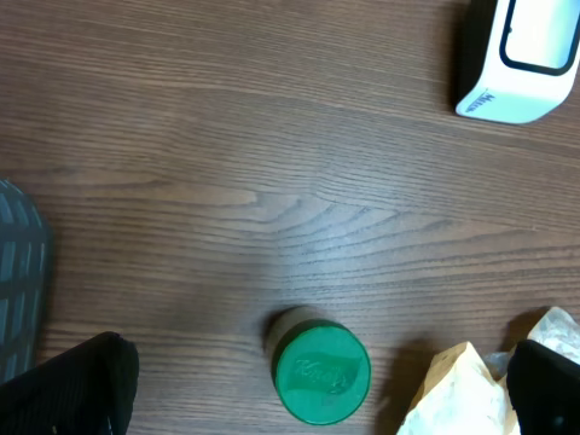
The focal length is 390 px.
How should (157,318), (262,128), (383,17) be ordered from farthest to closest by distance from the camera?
(383,17) → (262,128) → (157,318)

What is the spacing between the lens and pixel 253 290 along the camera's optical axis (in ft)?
1.11

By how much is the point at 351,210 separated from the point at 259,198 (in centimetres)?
8.4

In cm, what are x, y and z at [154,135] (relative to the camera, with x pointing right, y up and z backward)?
(-11.4, 6.9, -34.0)

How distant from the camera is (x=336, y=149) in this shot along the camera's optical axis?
35.9 cm

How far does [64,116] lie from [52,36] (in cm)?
6.8

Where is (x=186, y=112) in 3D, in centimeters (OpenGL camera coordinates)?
(-8.8, 9.0, -34.4)

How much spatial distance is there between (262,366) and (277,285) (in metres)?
0.07

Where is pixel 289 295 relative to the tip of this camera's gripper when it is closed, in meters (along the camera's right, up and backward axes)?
(-0.006, -0.034, -0.248)

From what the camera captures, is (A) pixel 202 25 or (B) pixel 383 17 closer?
(A) pixel 202 25

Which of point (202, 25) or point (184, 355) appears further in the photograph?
point (202, 25)

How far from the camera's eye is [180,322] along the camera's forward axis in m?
0.33

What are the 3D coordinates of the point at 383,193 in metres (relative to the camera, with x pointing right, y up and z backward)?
(0.087, 0.022, -0.361)

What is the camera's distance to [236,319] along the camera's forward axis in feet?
1.10

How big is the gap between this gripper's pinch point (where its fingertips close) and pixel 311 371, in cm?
17.5

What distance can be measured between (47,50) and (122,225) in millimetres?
157

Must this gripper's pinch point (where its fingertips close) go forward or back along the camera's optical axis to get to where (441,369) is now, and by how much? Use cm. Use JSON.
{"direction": "forward", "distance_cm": 20.6}

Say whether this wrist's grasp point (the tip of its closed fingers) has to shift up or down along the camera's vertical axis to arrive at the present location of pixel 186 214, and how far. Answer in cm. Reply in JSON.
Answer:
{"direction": "up", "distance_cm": 3.6}

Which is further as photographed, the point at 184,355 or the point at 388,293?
the point at 388,293

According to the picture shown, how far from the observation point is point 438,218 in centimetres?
36.6

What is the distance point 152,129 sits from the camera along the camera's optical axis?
13.38 inches

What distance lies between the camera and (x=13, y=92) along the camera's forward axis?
329 mm

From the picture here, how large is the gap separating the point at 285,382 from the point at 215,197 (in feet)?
0.54

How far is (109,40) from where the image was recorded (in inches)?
13.43

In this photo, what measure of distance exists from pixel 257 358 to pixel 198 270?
9.0 cm

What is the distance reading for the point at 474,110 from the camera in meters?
0.36

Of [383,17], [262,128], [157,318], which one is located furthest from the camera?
[383,17]
